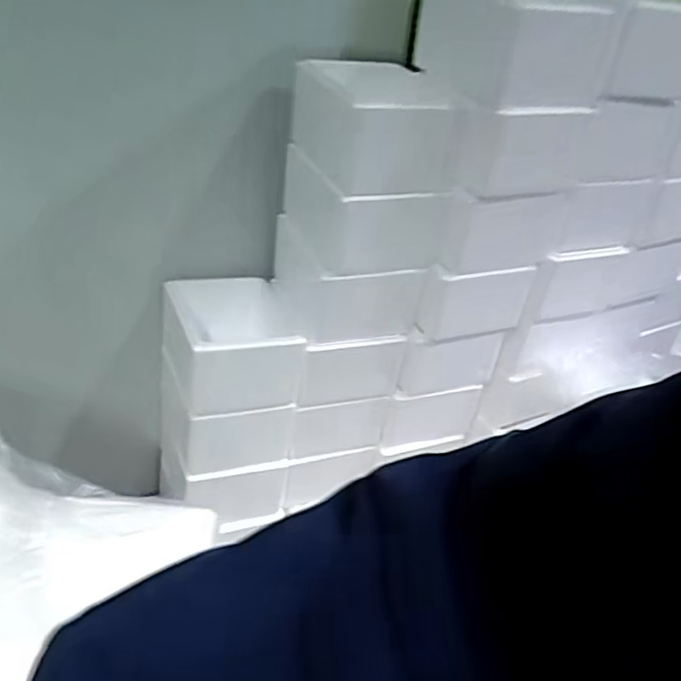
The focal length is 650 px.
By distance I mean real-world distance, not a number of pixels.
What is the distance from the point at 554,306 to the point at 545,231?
0.157m

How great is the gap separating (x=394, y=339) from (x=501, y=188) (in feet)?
0.942

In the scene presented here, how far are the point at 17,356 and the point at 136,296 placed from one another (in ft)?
0.726

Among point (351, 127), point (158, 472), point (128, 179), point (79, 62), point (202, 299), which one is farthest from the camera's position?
point (158, 472)

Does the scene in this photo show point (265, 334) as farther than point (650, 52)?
Yes

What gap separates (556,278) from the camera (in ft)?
3.390

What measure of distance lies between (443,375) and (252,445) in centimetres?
33.7

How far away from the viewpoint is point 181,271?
110.9cm

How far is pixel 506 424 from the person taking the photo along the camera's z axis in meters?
1.225

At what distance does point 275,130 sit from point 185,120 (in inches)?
5.33

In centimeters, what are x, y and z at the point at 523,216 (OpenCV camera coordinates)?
(25.9, -17.6, 92.5)

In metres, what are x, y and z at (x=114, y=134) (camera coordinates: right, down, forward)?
(-0.302, -0.276, 0.873)

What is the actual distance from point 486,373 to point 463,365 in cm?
5.9

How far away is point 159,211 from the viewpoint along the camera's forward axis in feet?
3.311

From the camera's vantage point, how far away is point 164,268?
1.095 meters

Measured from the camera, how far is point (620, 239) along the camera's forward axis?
3.430 ft

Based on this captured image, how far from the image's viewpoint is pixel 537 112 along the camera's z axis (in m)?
0.837

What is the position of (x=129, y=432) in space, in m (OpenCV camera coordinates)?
(-0.405, 0.176, 1.249)

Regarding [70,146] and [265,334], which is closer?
[70,146]

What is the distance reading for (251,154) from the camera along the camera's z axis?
0.950 metres

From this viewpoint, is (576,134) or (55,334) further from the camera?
(55,334)

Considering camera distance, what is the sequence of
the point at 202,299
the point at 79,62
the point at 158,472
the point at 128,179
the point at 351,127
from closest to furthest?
the point at 79,62 < the point at 351,127 < the point at 128,179 < the point at 202,299 < the point at 158,472

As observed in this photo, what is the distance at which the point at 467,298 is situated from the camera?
1.004m
